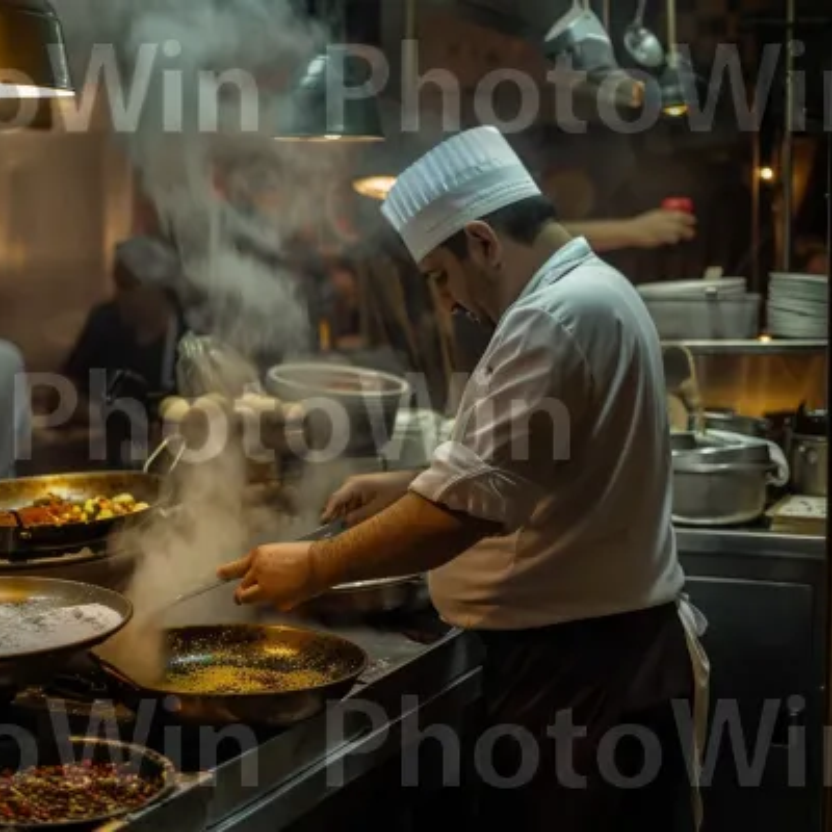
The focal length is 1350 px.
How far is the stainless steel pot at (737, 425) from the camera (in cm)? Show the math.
Endpoints: (704, 418), (768, 428)
True span ≈ 25.5 cm
Span in pixels = √((768 - 704)² + (428 - 418)²) = 65 px
Depth = focal length · true span / span in pixels = 1350 · 25.5 / 65 = 529.6 cm
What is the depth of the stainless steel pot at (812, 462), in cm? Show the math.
Endpoints: (810, 435), (810, 495)
True span ≈ 22.4 cm
Span in pixels = 495 - 435 = 60 px
Depth = focal length · true span / span in pixels = 1350 · 22.4 / 60 = 504.0 cm
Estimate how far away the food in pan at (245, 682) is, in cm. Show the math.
Endpoints: (166, 679), (328, 679)
True span ≈ 33.5 cm
Span in pixels = 328 - 166 = 162 px
Depth = focal length · true span / span in pixels = 1350 · 33.5 / 162 = 279.2 cm
